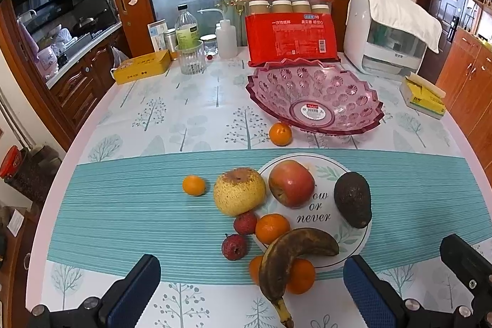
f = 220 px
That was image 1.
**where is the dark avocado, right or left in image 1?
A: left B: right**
B

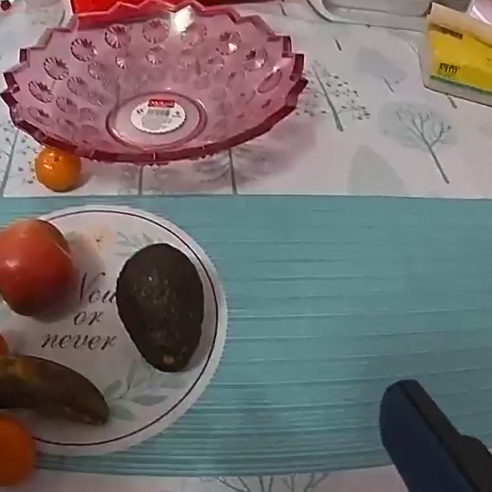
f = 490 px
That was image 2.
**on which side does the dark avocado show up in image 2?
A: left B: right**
A

